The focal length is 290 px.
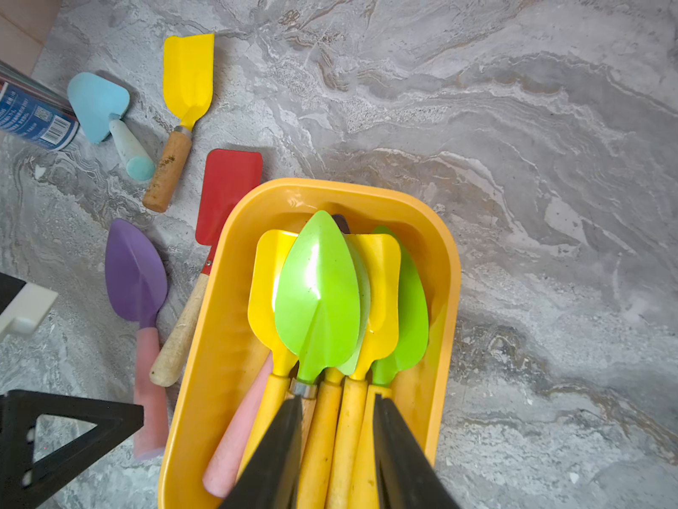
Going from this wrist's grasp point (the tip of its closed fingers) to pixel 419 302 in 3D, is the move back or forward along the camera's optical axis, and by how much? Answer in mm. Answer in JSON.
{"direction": "forward", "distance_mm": 106}

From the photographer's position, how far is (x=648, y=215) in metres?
0.200

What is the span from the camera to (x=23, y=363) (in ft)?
1.071

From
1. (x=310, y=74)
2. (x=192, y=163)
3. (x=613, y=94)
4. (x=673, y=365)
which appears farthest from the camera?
(x=192, y=163)

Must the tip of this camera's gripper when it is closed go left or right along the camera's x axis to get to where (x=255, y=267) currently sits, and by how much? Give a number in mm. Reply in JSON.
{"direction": "left", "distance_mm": 63}

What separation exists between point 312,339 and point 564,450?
184 mm

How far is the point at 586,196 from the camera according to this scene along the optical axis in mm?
211

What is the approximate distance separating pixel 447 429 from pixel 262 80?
34.9 cm

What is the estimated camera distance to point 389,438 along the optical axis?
7.3cm

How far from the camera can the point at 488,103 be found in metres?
0.240

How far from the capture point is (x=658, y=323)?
0.190 metres

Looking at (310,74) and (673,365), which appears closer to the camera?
(673,365)

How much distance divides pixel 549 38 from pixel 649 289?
0.199 metres

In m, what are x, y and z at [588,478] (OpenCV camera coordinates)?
(0.163, 0.136, 0.186)

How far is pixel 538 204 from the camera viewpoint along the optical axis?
8.61 inches

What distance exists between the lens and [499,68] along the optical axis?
0.795 ft

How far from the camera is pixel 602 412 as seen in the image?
19.0 cm

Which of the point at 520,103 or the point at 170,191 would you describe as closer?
the point at 520,103

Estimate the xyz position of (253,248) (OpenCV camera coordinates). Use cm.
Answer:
(-6.9, -0.5, 22.9)

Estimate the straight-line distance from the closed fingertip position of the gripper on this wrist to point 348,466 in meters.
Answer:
0.123

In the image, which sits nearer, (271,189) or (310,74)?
(271,189)

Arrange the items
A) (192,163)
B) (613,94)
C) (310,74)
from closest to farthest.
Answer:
1. (613,94)
2. (310,74)
3. (192,163)

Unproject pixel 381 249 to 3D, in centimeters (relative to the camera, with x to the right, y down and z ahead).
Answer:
(2.9, -0.4, 19.8)

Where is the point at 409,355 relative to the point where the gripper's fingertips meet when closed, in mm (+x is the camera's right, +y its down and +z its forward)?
(49, 18, 109)

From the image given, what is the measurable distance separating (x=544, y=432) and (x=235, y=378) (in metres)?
0.229

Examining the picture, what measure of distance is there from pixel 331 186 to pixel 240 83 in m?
0.208

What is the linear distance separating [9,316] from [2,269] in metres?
0.278
